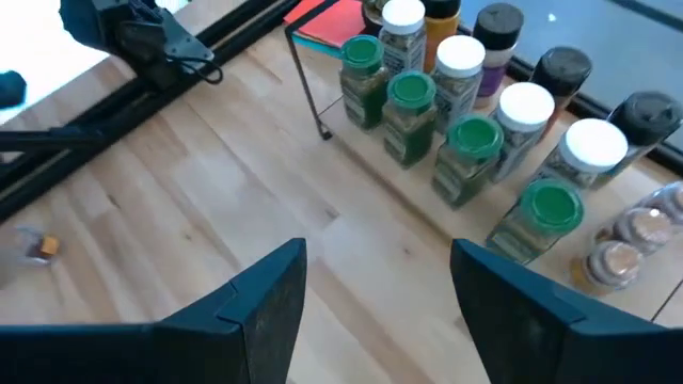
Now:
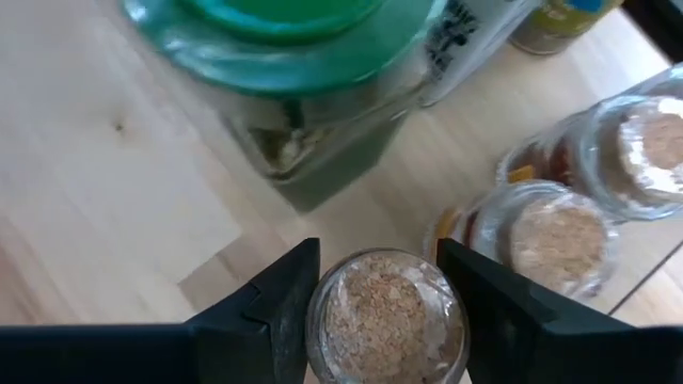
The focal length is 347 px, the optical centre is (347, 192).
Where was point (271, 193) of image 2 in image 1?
hidden
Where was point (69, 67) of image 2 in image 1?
[378, 225]
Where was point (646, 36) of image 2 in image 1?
[661, 165]
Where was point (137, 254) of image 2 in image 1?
[431, 309]
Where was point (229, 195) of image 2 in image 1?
hidden
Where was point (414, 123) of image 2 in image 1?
hidden
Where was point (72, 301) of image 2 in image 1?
[406, 335]
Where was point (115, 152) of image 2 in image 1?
[408, 261]
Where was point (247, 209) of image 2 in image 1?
hidden
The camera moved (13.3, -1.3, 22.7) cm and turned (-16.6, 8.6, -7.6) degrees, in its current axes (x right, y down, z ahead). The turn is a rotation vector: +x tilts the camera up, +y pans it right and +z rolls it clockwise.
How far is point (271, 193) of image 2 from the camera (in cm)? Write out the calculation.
Same point in image 1: hidden, so can't triangulate
Depth: about 19.0 cm
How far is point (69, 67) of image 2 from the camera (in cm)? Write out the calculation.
Same point in image 1: (378, 225)
Lens distortion: small
Corrected for the turn = (378, 225) rotated by (16.6, -8.6, 7.6) degrees = (328, 124)
Shift in x = 328 - 69 = 259 px
Pixels from centre = 328 - 347 = -19 px
Depth = (focal length * move right - pixels from centre * move ahead) / shift = (347 * 13.3 - (-19) * 22.7) / 259 = (4615.1 - (-431.3)) / 259 = 5046.4 / 259 = 19.5 cm
